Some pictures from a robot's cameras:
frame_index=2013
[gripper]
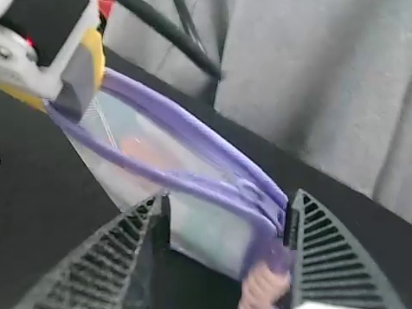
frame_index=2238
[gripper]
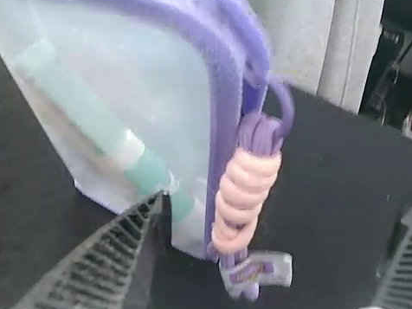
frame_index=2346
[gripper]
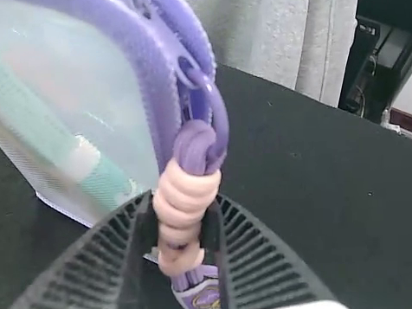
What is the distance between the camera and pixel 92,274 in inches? 3.7 inches
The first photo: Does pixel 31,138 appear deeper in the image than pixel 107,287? Yes
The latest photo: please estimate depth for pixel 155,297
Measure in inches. 9.6 inches
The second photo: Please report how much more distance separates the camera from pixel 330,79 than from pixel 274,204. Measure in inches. 11.1 inches
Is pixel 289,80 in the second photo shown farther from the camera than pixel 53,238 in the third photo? Yes
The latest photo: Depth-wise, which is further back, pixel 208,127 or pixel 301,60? Pixel 301,60
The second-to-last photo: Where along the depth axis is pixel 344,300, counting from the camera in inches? 10.4 inches
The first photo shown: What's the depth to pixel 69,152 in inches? 12.8 inches
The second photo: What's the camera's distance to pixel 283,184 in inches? 12.9 inches
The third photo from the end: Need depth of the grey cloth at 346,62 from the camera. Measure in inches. 21.6 inches
